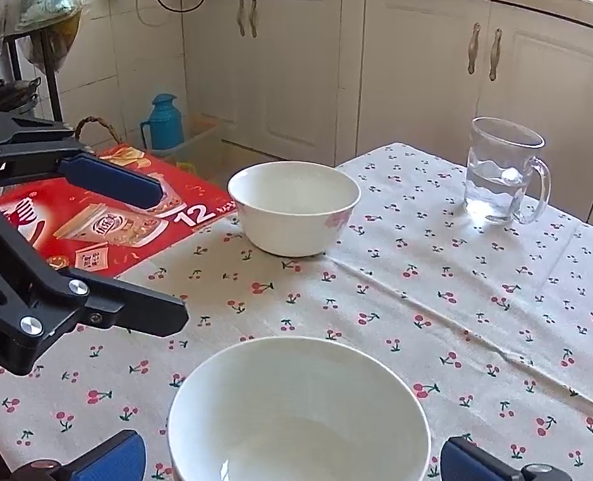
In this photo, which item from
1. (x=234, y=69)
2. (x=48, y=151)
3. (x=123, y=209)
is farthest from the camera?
(x=234, y=69)

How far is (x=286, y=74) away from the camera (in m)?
1.557

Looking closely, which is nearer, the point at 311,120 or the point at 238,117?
the point at 311,120

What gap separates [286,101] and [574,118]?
94.9cm

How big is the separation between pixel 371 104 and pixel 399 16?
30.0 centimetres

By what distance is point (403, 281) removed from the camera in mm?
381

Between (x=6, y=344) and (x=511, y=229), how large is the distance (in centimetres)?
47.3

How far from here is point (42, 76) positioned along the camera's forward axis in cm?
138.0

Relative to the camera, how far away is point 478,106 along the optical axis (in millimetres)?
1163

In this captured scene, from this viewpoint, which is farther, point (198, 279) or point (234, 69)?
point (234, 69)

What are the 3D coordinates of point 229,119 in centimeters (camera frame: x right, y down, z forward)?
(-26.5, -49.1, 183.9)

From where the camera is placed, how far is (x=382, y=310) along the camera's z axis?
13.78 inches

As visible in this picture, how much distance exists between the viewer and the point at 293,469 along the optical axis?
186mm

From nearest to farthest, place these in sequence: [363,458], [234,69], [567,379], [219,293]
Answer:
[363,458] → [567,379] → [219,293] → [234,69]

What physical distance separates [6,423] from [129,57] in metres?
1.691

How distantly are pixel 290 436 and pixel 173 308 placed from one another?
7.8 cm

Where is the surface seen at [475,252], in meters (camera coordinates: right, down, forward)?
(0.170, 0.007, 0.427)

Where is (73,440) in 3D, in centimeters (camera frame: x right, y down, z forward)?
(-13.6, 11.5, 24.2)

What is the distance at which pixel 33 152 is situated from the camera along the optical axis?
0.207 m

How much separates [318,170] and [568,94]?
891mm

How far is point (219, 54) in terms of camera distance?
1712 millimetres

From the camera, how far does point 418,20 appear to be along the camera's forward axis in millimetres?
1167

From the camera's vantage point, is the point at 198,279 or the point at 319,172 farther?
the point at 319,172
